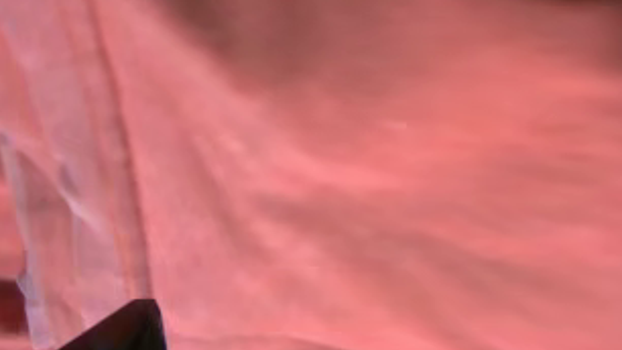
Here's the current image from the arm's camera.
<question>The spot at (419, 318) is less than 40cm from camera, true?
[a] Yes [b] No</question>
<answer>a</answer>
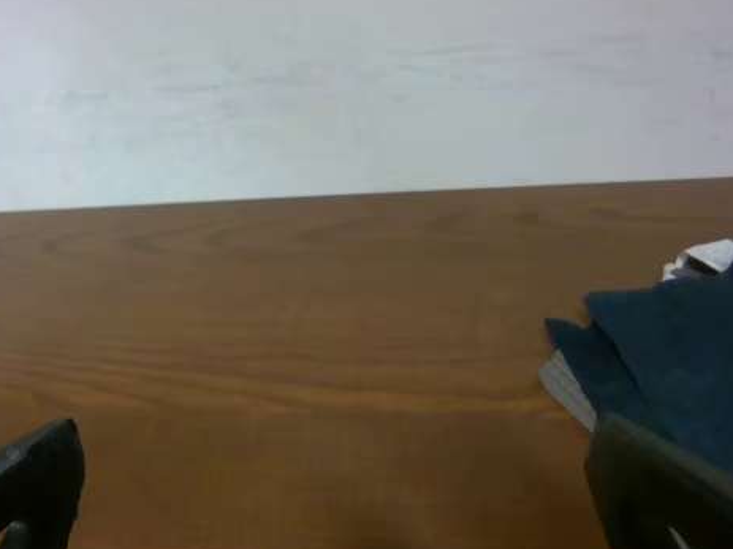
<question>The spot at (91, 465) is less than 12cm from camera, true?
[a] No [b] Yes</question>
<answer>a</answer>
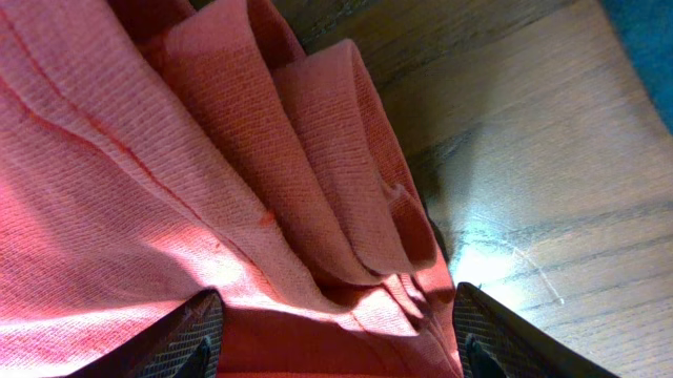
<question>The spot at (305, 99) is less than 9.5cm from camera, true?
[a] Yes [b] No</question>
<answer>a</answer>
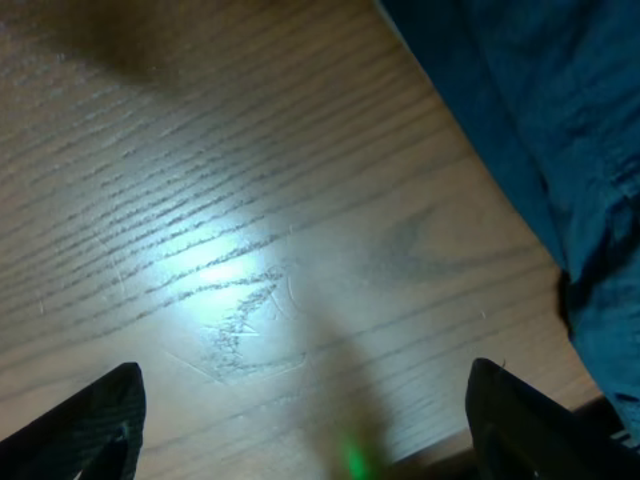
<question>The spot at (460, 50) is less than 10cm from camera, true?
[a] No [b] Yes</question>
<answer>a</answer>
